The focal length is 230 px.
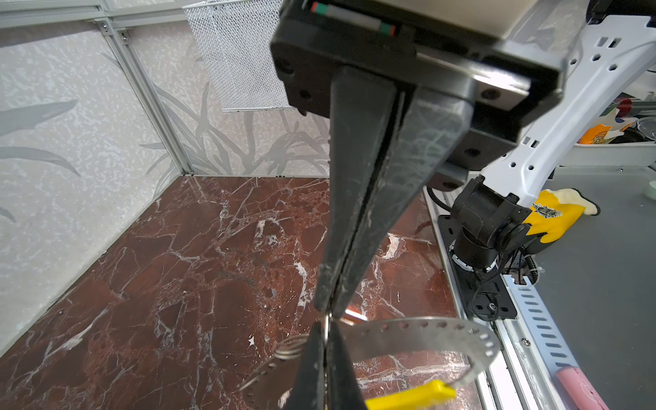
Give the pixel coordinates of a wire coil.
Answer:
[290,349]

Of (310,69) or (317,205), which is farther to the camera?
(317,205)

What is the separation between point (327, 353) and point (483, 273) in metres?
0.406

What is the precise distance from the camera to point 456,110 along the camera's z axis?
0.071m

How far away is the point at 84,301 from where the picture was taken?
1.376ft

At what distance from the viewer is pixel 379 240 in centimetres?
7.9

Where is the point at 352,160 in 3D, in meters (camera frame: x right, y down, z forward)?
(0.008, -0.014, 0.077)

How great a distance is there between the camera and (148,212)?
593mm

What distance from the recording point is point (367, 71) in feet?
0.246

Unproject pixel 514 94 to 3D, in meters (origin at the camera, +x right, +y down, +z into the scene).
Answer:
(0.065, -0.036, 0.080)

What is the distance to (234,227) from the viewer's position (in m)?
0.527

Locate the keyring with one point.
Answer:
[425,331]

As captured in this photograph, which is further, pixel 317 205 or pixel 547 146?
pixel 317 205

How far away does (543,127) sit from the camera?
27.1 cm

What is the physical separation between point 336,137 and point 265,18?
0.504 m

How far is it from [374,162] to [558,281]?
1.597 ft

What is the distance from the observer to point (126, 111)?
23.01 inches

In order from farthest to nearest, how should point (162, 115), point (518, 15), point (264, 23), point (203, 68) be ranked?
point (162, 115), point (203, 68), point (264, 23), point (518, 15)

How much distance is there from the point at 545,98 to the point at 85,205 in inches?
29.04
